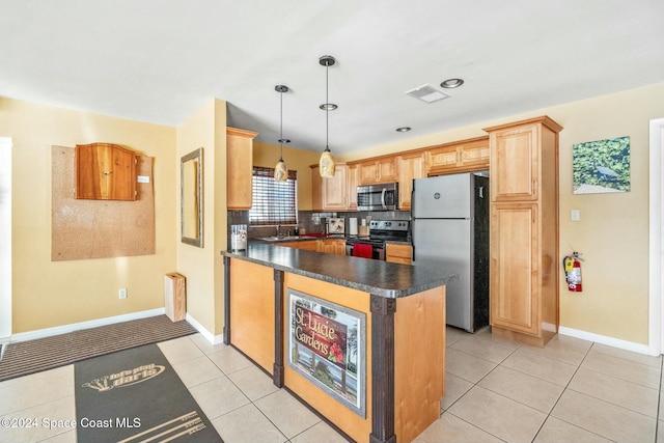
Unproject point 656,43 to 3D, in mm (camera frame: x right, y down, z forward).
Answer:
(2238, -1232, 2152)

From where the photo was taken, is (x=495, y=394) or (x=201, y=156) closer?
(x=495, y=394)

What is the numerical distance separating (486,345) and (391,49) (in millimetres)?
2882

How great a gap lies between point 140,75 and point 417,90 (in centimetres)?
243

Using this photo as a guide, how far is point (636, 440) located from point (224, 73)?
3.71m

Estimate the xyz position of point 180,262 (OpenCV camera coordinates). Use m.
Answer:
(-1.98, 0.54, 4.07)

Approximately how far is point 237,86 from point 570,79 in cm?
293

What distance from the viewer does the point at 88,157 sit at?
11.5 ft

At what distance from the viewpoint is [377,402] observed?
165 centimetres

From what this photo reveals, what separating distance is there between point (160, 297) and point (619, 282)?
17.0 feet

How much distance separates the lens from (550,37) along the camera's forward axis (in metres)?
2.07

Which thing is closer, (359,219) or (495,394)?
(495,394)

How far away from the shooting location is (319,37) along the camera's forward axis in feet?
6.77

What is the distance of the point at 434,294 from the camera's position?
6.36 feet

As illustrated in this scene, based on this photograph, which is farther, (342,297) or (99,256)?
(99,256)

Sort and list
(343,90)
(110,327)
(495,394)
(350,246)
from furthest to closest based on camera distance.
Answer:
(350,246), (110,327), (343,90), (495,394)

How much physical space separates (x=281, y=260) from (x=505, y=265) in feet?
7.87

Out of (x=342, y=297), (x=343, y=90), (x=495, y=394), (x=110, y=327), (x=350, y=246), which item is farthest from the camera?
(x=350, y=246)

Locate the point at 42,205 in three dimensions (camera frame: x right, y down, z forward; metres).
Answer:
(-3.09, -0.17, 3.32)

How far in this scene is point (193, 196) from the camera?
11.7ft

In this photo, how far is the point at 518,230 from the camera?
10.5 feet

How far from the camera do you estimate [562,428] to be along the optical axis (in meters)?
1.90

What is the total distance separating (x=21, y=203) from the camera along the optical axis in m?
3.21
